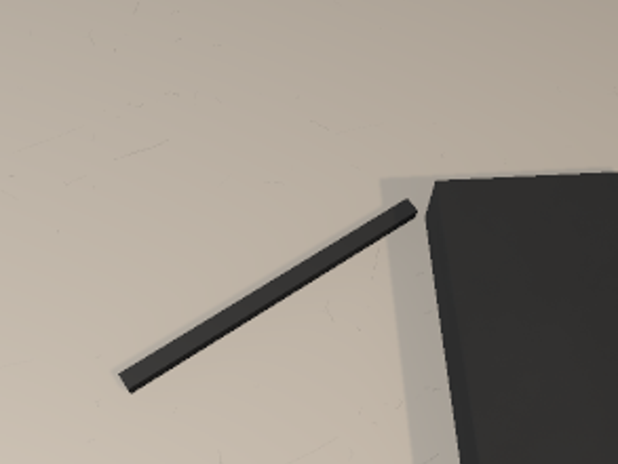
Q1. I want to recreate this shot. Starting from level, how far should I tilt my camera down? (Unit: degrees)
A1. About 63 degrees

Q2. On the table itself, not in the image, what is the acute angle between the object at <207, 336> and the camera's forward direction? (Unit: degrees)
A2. About 56 degrees

